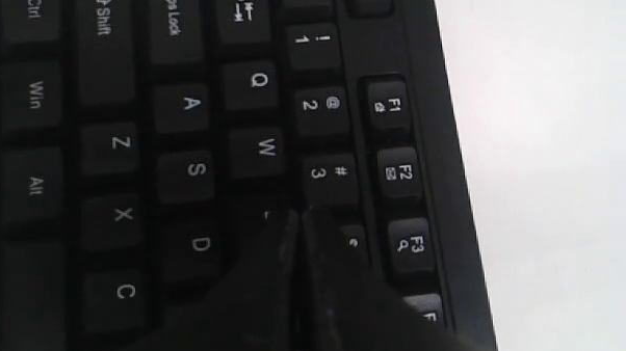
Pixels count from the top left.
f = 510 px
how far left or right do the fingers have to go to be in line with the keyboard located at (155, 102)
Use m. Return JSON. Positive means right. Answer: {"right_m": -0.038}
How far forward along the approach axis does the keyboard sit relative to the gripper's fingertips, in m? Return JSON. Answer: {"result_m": 0.030}
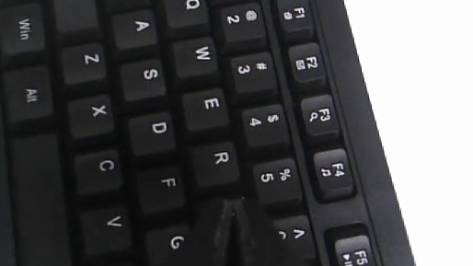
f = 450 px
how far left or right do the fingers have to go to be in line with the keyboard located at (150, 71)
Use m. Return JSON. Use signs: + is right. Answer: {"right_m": -0.027}
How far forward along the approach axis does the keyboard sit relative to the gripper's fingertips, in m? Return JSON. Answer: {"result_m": 0.052}
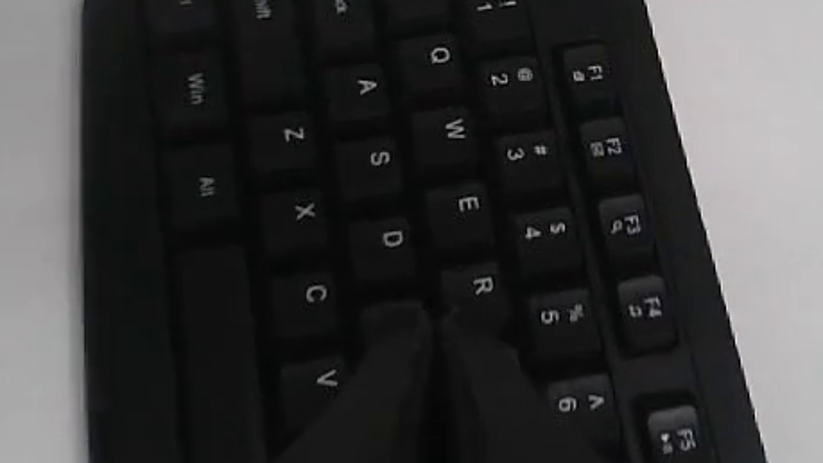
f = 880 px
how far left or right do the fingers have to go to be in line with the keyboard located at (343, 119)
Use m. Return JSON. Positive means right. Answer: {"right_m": -0.019}
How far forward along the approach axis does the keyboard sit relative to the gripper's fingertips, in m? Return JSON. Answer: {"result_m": 0.099}
